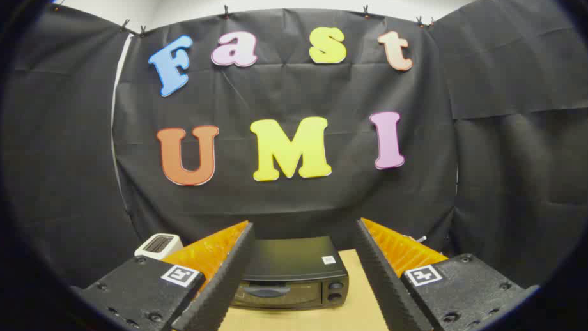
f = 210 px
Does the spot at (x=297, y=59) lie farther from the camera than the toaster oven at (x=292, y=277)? Yes
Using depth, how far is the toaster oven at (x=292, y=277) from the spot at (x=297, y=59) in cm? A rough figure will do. Around 107 centimetres
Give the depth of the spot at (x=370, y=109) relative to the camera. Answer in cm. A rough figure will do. Around 95 centimetres
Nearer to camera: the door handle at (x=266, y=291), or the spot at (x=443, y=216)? The door handle at (x=266, y=291)
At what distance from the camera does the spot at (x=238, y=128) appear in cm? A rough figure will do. Around 92 centimetres
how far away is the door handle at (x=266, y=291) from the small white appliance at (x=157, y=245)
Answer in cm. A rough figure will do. Around 45 centimetres
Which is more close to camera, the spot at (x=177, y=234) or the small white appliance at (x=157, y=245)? The small white appliance at (x=157, y=245)
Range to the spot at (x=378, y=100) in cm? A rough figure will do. Around 96 centimetres
